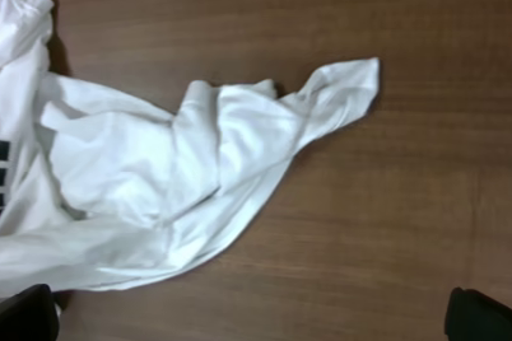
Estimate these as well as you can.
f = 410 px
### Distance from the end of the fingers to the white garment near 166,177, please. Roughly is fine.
~30 cm

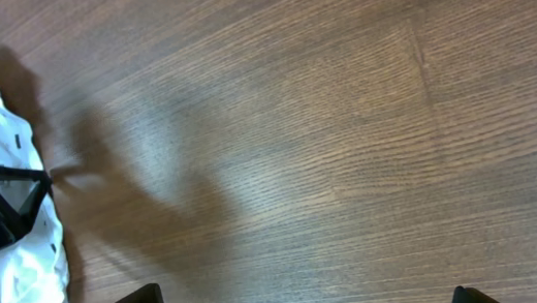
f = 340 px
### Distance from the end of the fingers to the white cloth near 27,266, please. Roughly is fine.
~33 cm

